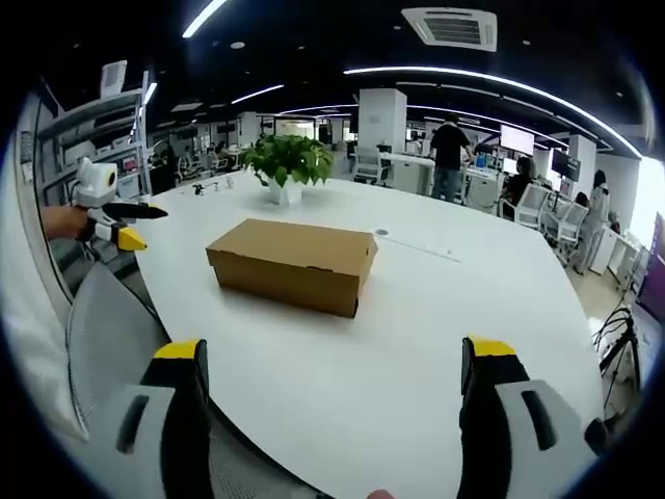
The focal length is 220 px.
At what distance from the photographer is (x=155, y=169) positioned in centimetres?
200.9

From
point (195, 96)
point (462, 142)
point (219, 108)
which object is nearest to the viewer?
point (462, 142)

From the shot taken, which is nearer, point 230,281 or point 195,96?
point 230,281

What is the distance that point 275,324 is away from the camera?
0.338 m

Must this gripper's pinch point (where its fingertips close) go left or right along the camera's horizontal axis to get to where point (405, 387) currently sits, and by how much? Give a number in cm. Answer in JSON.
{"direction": "right", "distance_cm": 8.5}

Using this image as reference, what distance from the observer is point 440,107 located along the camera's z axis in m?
4.850

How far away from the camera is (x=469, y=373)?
2.77 inches

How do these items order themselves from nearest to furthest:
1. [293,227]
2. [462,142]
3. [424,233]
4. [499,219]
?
[293,227] < [424,233] < [499,219] < [462,142]

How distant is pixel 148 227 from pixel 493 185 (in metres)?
3.506

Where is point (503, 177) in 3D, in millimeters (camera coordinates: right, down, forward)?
(2494, -1006, 2379)

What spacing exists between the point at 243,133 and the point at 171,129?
7.750 ft

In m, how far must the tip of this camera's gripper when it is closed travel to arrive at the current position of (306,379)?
0.181

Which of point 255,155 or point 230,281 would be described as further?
point 255,155

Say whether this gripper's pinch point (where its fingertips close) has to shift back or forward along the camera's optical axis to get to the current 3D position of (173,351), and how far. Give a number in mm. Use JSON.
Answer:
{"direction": "back", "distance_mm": 52}

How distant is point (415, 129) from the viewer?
546.7cm

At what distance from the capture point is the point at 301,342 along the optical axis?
12.15 inches

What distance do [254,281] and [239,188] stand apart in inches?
39.72

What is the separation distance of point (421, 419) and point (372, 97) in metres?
6.320

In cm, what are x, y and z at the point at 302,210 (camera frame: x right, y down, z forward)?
(-11.7, -13.6, 83.1)

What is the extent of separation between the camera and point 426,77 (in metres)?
3.520

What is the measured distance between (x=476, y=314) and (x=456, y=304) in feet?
0.158

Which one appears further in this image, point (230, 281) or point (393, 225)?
point (393, 225)

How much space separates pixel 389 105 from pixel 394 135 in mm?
855

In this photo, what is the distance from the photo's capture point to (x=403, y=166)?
305.1cm

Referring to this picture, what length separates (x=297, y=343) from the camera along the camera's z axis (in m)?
0.307

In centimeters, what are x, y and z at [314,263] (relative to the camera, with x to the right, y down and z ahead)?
(-2.9, 2.7, 33.8)

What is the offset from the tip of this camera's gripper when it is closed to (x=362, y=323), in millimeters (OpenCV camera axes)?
(36, 74, 217)
